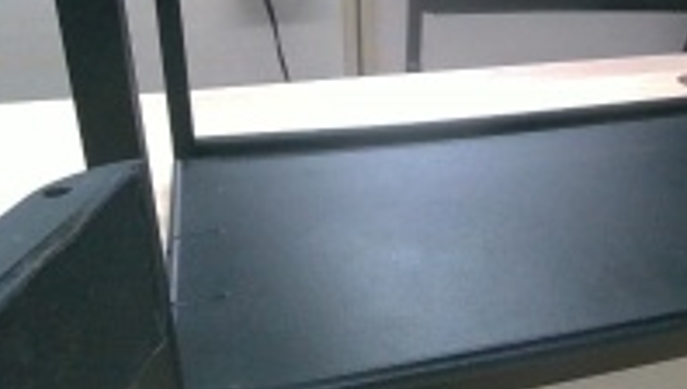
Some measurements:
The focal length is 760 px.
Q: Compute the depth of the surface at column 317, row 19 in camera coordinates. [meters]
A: Its depth is about 1.560 m.
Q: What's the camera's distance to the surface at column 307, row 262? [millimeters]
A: Roughly 303 mm from the viewpoint.
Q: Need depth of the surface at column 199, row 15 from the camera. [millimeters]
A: The camera is 1519 mm from the surface at column 199, row 15.
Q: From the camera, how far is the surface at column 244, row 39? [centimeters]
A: Looks like 155.3 cm.
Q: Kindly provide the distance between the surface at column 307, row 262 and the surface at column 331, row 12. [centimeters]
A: Around 131.9 cm, point to point.
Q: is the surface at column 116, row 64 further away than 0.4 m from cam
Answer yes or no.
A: No
